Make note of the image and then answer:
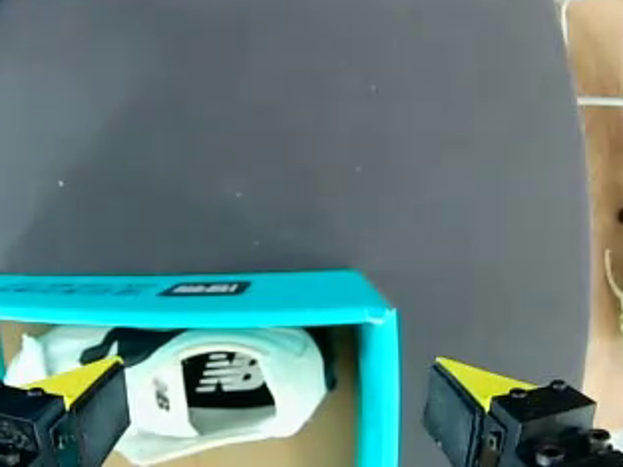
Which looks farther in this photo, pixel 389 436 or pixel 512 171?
pixel 512 171

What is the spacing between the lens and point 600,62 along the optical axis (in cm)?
108.7

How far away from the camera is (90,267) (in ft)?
1.120

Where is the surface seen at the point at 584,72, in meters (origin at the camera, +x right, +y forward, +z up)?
(0.901, 1.089, 0.501)

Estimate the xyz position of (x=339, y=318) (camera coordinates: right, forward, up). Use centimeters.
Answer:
(1.4, 20.4, -4.2)

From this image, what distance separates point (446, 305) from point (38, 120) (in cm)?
41.5

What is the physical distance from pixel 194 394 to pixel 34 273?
20.0 centimetres

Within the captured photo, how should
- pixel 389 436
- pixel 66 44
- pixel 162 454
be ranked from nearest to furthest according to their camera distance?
pixel 389 436 → pixel 162 454 → pixel 66 44

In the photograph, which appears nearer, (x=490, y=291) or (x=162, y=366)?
(x=162, y=366)

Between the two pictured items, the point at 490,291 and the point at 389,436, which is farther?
the point at 490,291

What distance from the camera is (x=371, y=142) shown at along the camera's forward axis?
1.111 ft

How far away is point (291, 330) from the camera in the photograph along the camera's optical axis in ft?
0.906

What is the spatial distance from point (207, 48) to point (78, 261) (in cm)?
22.5

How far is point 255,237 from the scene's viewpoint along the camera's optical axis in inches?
13.43

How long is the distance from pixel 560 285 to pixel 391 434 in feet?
0.799

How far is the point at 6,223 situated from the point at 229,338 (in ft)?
0.894

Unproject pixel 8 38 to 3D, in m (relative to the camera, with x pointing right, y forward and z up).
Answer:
(-0.324, 0.331, 0.207)

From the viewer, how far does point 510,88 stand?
337mm

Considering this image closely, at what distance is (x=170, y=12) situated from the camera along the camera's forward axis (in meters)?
0.332

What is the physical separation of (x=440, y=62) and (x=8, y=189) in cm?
42.8

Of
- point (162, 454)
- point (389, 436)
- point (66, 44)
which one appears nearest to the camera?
point (389, 436)

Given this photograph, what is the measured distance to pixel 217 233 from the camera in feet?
1.118

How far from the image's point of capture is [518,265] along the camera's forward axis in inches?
13.55
